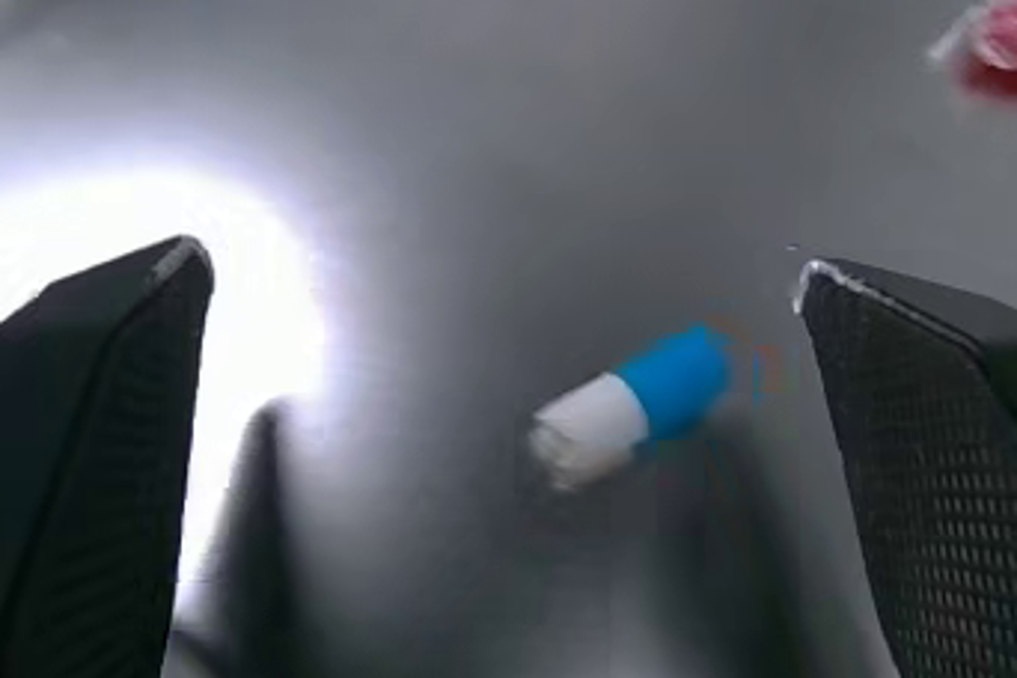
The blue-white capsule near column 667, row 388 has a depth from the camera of 11.6 centimeters.
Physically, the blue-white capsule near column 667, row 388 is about 2.2 centimeters in length.
